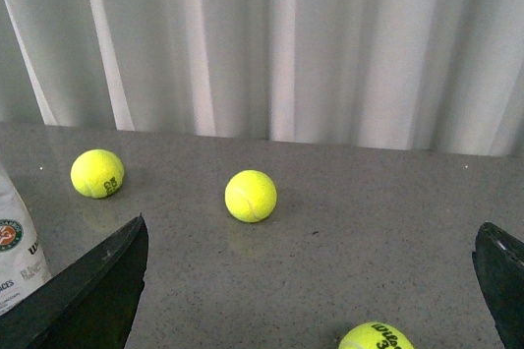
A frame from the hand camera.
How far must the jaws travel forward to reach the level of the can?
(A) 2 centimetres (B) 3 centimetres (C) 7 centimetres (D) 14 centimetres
D

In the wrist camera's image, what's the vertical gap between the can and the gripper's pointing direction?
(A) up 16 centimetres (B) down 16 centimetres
B

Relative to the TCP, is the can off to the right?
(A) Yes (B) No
B

